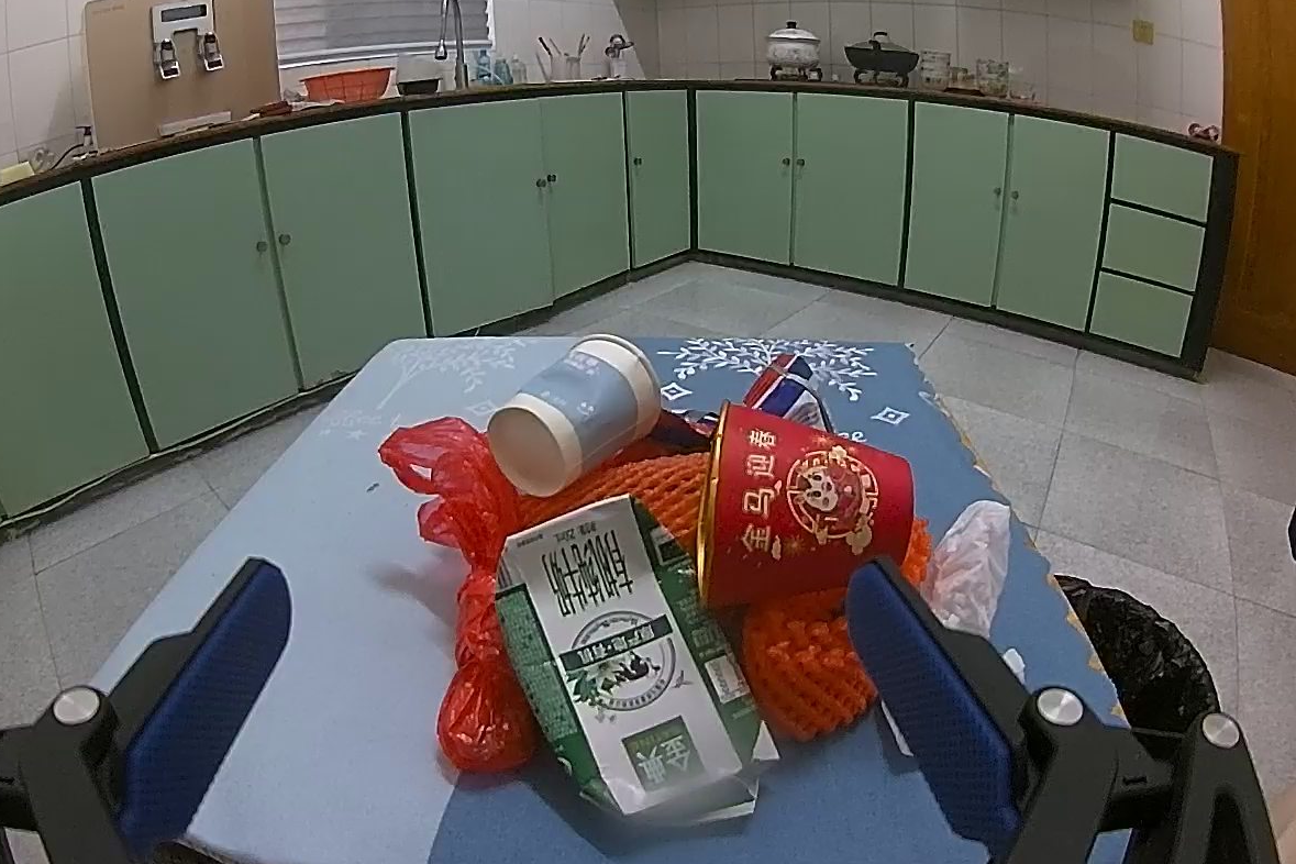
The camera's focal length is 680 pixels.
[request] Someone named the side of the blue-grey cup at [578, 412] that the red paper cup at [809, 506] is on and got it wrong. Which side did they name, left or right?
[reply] left
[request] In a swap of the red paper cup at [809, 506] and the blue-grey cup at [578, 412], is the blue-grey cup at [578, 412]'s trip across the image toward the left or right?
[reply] right
